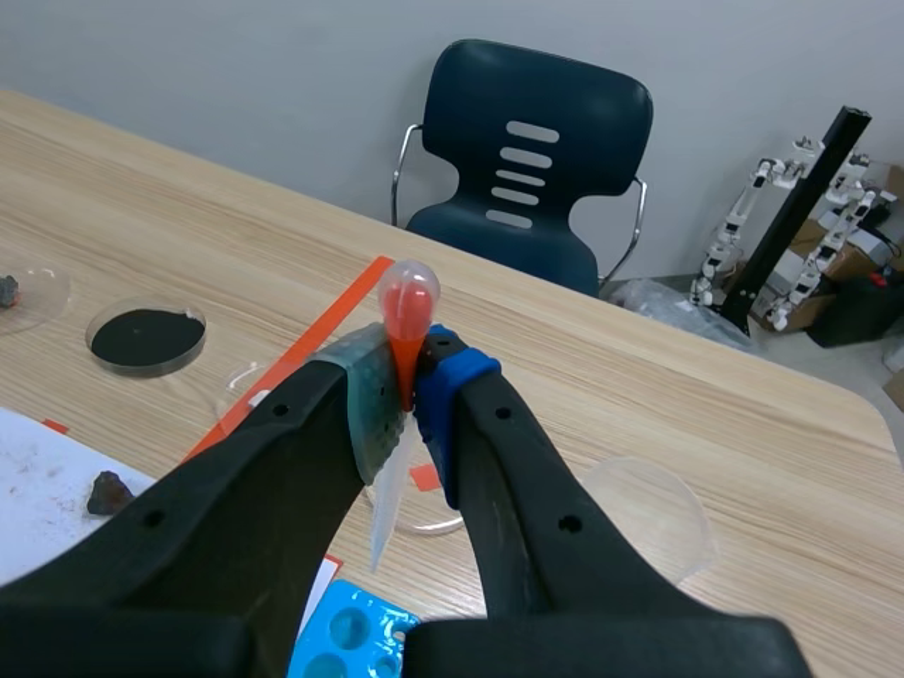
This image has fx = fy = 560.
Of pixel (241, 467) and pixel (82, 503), pixel (241, 467) is higher.
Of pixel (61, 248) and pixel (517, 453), pixel (61, 248) is lower.
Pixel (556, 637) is 30.5 centimeters above the table.
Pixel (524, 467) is 29.0 centimeters above the table.
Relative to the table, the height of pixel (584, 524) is 29.4 centimeters.
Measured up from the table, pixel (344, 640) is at 7.2 centimeters.
